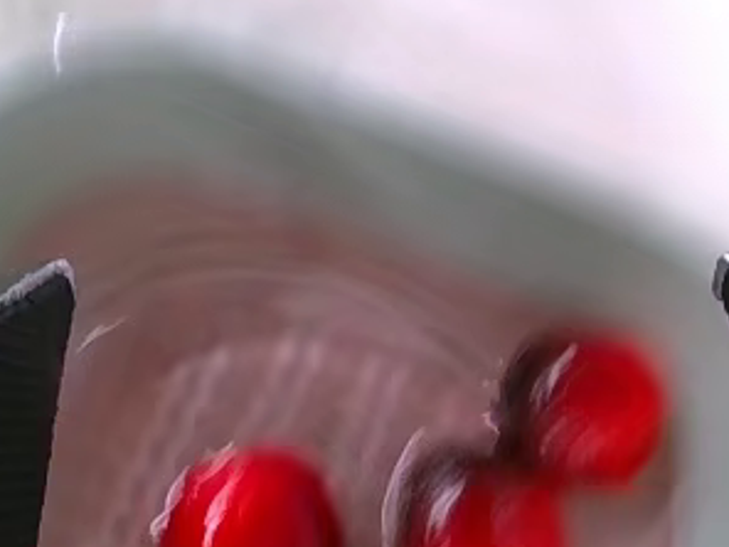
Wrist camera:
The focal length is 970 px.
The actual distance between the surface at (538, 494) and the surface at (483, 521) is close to 1 cm.
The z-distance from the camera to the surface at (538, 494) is 18 cm.
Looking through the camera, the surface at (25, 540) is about 8 cm away.
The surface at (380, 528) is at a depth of 19 cm.
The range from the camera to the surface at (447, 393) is 20 cm.
